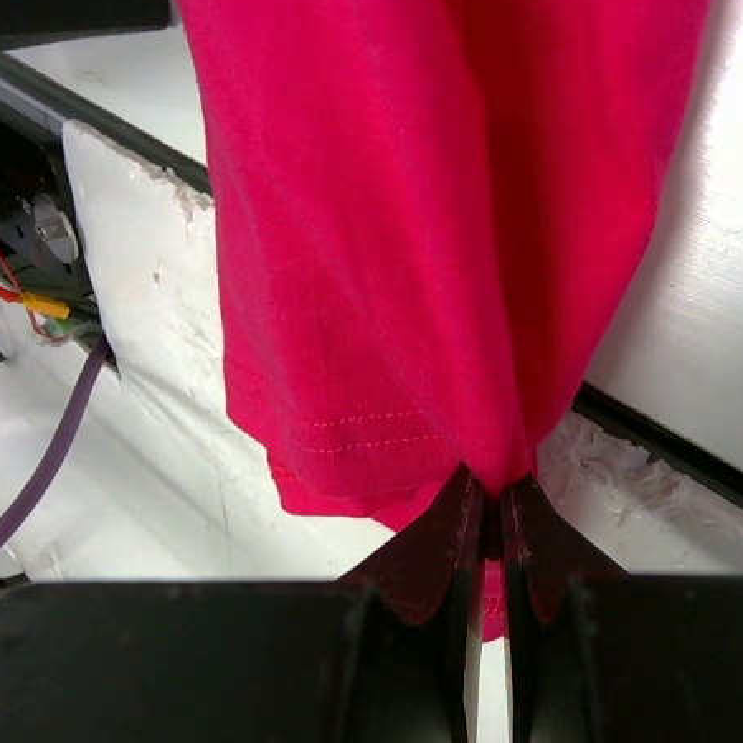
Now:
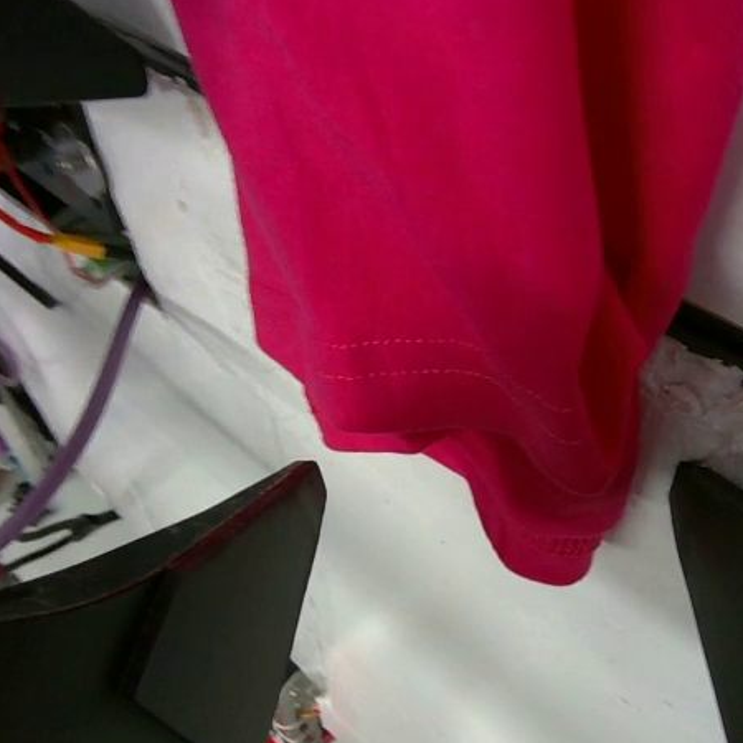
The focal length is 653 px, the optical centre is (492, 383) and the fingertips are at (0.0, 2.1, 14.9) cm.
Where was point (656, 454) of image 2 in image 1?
[577, 519]
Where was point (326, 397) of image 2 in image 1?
[307, 467]
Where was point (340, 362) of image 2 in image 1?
[321, 438]
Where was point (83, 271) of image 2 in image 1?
[44, 329]
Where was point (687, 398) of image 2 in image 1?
[602, 472]
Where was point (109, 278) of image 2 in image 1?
[69, 337]
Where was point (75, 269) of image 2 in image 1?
[37, 328]
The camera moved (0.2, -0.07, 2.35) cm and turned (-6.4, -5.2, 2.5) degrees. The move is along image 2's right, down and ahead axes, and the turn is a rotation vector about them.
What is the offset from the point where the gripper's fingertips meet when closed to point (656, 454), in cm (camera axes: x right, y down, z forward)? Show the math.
Same point in image 1: (577, 519)
Lens distortion: small
With the camera's turn undone = (577, 519) rotated by (6.4, 5.2, -2.5) degrees = (641, 441)
Shift in x = 641 - 656 = -15 px
Pixels from centre = 641 - 492 = 149 px
Depth = (focal length * move right - pixels from centre * move ahead) / shift = (653 * 0.2 - 149 * 2.35) / (-15) = (130.6 - 350.15) / (-15) = -219.55 / (-15) = 14.6 cm
Right of the camera = (x - centre x) * depth / focal length = (656 - 492) * 14.6 / 653 = 3.7 cm
Down from the camera = (y - centre y) * depth / focal length = (454 - 383) * 14.6 / 653 = 1.6 cm
From the fingertips = (right, down, depth) - fingertips = (3.7, 1.6, 14.6) - (0.0, 2.1, 14.9) = (3.7, -0.5, -0.3) cm
Between the fingers? maybe
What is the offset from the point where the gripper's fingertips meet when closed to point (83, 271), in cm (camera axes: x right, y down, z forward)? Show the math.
Same point in image 1: (44, 329)
Lens distortion: small
With the camera's turn undone = (44, 329) rotated by (6.4, 5.2, -2.5) degrees = (118, 277)
Shift in x = 118 - 83 = 35 px
Pixels from centre = 118 - 492 = -374 px
Depth = (focal length * move right - pixels from centre * move ahead) / shift = (653 * 0.2 - (-374) * 2.35) / 35 = (130.6 - (-878.9)) / 35 = 1009.5 / 35 = 28.8 cm
Right of the camera ~ -18.3 cm
Down from the camera ~ -5.0 cm
From the fingertips = (right, down, depth) - fingertips = (-18.3, -5.0, 28.8) - (0.0, 2.1, 14.9) = (-18.3, -7.1, 13.9) cm
Between the fingers? no
